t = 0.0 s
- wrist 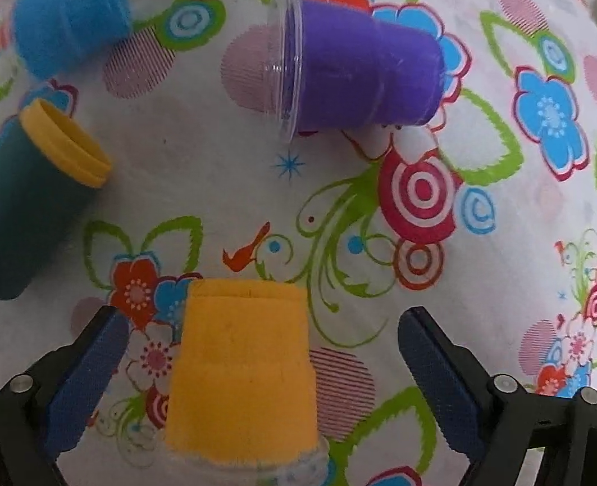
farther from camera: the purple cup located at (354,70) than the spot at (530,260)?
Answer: no
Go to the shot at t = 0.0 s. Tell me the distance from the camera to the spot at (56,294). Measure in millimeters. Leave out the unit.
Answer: 181
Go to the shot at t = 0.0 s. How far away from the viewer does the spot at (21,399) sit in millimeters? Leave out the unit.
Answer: 57
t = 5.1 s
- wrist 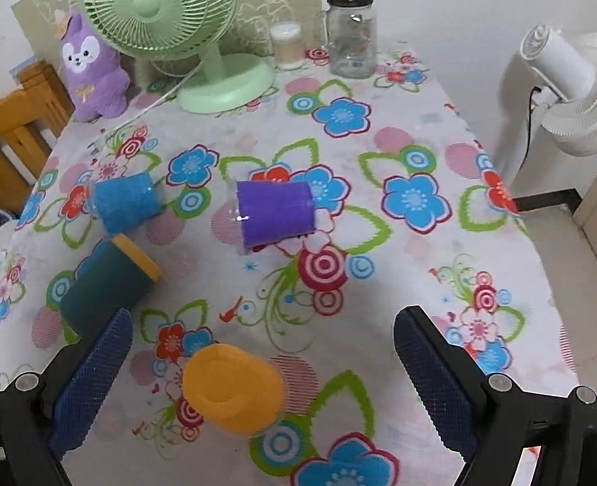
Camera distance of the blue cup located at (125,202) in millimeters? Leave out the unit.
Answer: 368
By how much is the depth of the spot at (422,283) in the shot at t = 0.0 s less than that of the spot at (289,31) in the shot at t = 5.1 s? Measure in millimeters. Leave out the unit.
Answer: 334
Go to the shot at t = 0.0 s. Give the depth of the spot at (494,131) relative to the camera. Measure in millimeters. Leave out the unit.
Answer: 192
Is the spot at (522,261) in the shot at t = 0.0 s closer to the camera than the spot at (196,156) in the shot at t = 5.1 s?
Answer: yes
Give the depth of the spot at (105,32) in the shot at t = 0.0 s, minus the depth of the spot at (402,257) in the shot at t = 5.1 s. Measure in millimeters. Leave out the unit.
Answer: -185
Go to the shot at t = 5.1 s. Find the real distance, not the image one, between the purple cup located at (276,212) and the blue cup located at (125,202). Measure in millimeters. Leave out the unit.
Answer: 187
